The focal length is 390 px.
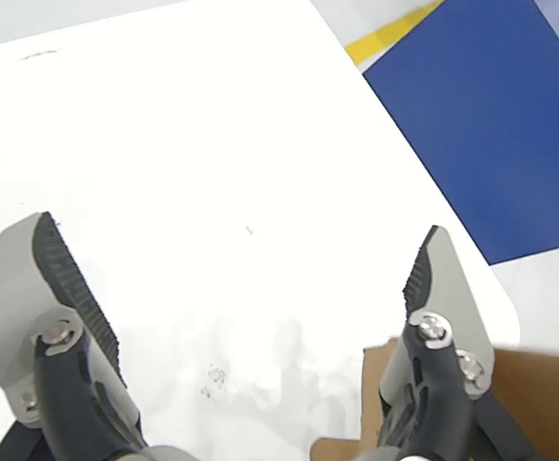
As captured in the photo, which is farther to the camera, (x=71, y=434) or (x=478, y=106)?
(x=478, y=106)

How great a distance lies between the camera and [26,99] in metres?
0.286

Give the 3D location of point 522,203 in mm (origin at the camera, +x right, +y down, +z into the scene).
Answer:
(564, -63, 898)

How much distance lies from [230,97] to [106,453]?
1.227ft

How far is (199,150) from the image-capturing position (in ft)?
1.174

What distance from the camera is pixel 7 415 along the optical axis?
0.227 m

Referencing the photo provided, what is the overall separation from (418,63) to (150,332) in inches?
32.88

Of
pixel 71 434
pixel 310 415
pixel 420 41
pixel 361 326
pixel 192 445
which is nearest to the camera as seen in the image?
pixel 71 434

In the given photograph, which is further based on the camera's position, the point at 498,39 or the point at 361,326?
the point at 498,39

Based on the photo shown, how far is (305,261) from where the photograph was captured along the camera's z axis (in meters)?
0.384

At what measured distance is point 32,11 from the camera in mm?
1036

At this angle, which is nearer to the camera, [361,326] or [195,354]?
[195,354]

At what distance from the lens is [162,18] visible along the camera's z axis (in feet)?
1.241

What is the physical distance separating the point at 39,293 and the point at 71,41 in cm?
31.6

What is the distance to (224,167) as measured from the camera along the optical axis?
367mm

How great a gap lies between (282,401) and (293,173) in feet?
0.724

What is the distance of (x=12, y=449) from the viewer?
8.0 centimetres

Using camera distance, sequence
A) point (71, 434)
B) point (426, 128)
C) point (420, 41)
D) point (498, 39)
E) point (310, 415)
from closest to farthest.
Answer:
point (71, 434)
point (310, 415)
point (498, 39)
point (420, 41)
point (426, 128)

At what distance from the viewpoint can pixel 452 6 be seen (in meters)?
0.768

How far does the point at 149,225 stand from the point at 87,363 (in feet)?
0.796

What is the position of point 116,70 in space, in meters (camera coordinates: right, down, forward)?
(-0.143, -0.141, 0.335)

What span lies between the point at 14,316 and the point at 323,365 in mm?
313

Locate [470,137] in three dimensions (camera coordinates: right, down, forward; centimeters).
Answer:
(43.6, -21.1, 88.3)
